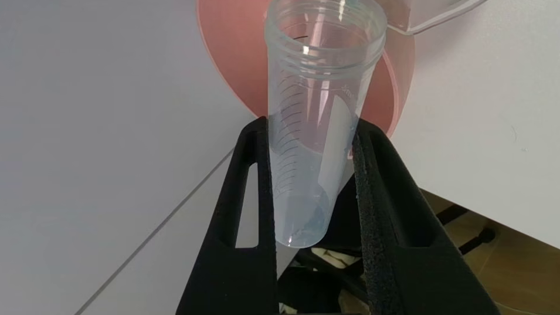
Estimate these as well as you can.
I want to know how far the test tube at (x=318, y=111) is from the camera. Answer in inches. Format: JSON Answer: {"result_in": 4.4}
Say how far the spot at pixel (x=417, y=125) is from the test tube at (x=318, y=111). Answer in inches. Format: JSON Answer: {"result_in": 9.3}
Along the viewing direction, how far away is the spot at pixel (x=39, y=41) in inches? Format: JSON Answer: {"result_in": 9.6}
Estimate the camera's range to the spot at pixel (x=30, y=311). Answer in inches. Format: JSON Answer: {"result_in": 12.7}
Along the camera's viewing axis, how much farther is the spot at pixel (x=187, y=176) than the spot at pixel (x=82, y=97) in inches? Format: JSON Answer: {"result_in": 5.0}
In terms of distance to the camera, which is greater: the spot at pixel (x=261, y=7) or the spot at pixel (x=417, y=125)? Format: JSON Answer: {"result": "spot at pixel (x=417, y=125)"}
